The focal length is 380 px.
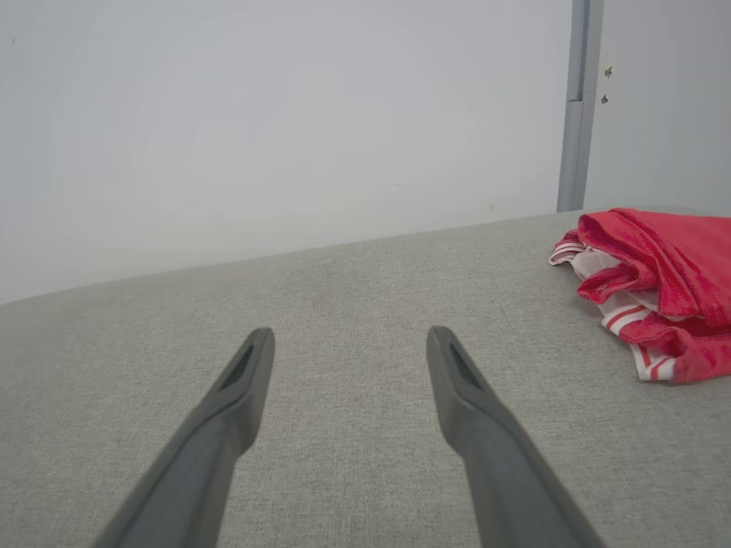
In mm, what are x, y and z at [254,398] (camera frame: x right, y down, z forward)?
(-25, 28, 84)

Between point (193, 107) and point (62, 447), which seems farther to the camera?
point (193, 107)

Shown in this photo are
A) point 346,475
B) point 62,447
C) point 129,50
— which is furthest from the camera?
point 129,50

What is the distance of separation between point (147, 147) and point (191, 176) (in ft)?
0.260

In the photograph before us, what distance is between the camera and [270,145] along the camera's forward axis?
0.575m

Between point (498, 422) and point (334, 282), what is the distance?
0.987 ft

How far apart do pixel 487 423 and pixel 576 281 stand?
280 millimetres

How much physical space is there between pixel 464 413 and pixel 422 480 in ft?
0.459

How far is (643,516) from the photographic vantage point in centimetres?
17.1

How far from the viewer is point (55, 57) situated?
50.2cm

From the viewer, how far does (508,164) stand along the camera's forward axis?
593 millimetres

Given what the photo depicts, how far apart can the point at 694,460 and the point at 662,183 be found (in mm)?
588

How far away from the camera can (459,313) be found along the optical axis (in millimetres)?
302

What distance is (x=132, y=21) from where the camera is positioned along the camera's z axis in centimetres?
48.2

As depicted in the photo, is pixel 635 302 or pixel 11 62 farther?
pixel 11 62

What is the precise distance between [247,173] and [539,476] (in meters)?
0.608

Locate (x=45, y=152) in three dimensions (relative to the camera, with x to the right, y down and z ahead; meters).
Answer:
(-0.530, -0.202, 0.575)

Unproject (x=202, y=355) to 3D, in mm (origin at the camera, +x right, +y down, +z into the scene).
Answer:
(-136, 68, 307)

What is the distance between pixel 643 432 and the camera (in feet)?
0.661

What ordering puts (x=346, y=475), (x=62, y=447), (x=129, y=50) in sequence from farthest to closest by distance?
(x=129, y=50)
(x=62, y=447)
(x=346, y=475)

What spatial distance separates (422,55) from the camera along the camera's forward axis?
1.692 ft

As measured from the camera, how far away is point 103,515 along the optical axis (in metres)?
0.209

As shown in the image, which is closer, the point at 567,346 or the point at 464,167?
the point at 567,346
